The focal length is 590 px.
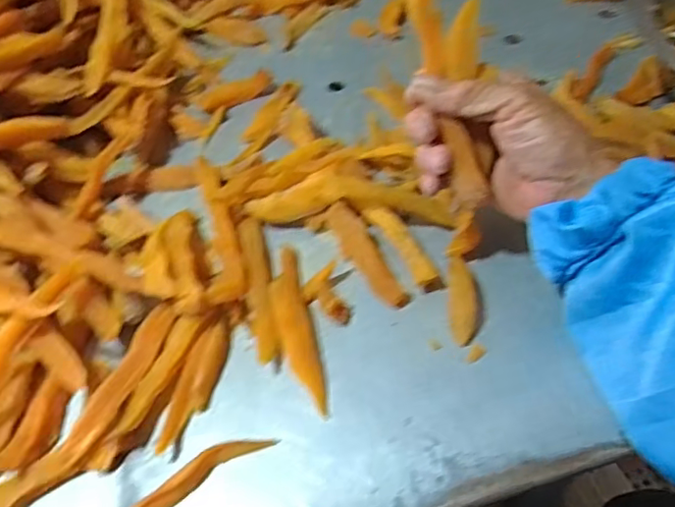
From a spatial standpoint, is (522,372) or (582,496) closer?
(522,372)

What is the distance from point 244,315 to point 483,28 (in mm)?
362

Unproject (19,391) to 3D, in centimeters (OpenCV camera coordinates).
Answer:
(-19.0, 8.2, 35.8)

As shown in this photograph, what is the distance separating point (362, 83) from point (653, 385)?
352 millimetres

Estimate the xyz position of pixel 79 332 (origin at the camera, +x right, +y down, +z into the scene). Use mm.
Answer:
(-166, 51, 385)

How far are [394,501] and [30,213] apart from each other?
29.9 cm

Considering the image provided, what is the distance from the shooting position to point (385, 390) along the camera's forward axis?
0.339 m

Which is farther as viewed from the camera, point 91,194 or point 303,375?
point 91,194

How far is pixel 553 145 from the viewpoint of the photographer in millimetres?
305

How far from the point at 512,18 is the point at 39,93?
41.6 cm

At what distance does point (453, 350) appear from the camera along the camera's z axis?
34.6cm

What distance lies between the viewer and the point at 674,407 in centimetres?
27.4

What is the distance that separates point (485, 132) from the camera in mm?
339

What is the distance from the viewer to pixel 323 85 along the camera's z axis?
531 mm

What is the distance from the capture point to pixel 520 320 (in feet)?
1.158

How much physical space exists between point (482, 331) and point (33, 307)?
26.4 cm

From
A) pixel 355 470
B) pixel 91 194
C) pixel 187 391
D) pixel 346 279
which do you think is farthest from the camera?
pixel 91 194

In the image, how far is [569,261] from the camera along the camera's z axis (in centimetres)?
31.3

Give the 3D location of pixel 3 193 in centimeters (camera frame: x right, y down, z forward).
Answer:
(-22.4, -4.0, 40.3)

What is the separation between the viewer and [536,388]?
0.326 m

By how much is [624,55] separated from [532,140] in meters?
0.245

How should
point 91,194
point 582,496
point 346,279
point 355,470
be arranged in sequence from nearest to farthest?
point 355,470, point 346,279, point 91,194, point 582,496

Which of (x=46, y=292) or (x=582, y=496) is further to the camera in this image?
(x=582, y=496)
